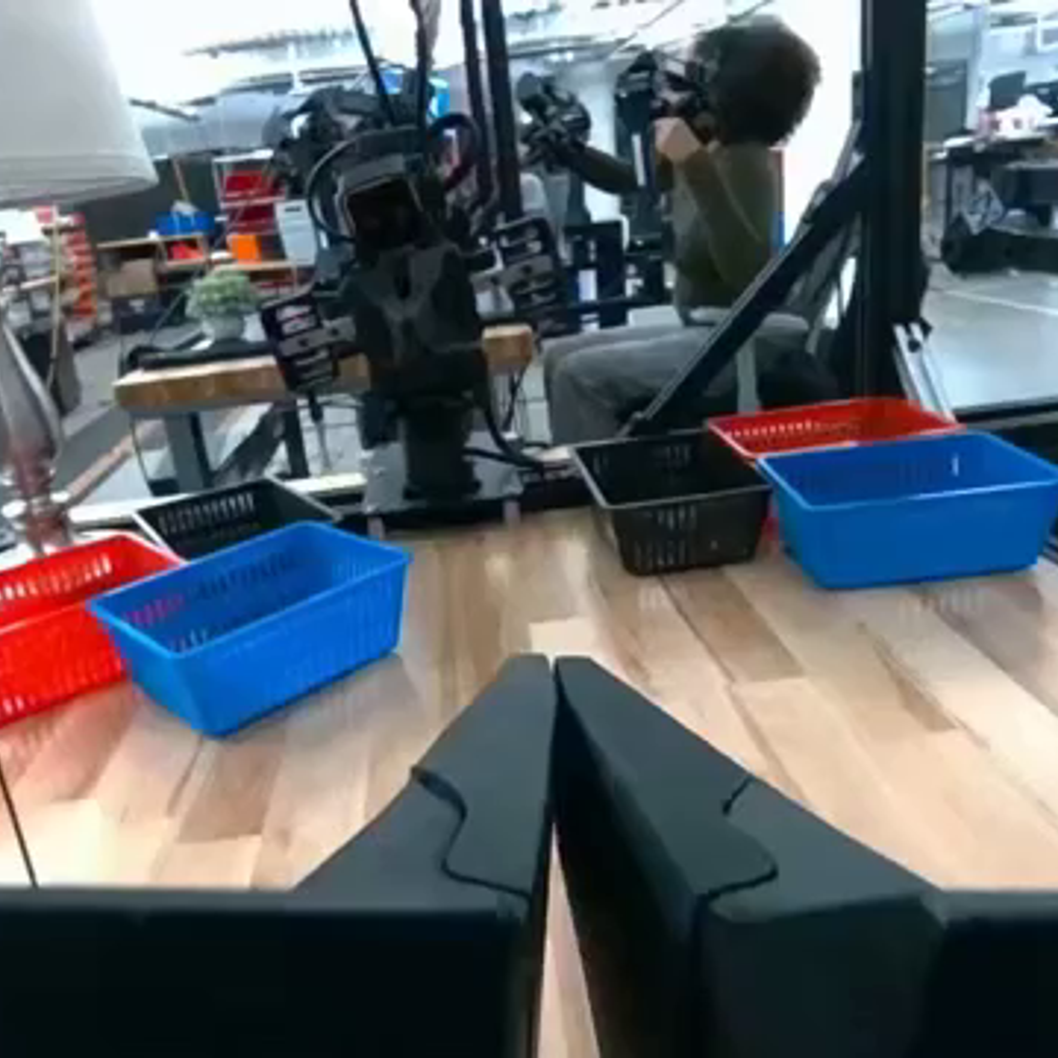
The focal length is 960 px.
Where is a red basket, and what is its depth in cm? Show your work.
Location: (880, 412)
Edges: (723, 440), (930, 412)
Span in the image = √((930 - 723)² + (440 - 412)²) = 209 px
Real span ≈ 14.9 cm
Depth = focal length · real span / span in the image = 960 · 14.9 / 209 = 68.4 cm
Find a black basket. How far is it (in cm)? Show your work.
Location: (697, 524)
Edges: (605, 511), (768, 490)
Span in the image = √((768 - 605)² + (511 - 490)²) = 164 px
Real span ≈ 10.5 cm
Depth = focal length · real span / span in the image = 960 · 10.5 / 164 = 61.5 cm
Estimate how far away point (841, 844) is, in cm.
6.3
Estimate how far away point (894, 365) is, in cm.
75.4
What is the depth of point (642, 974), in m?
0.07
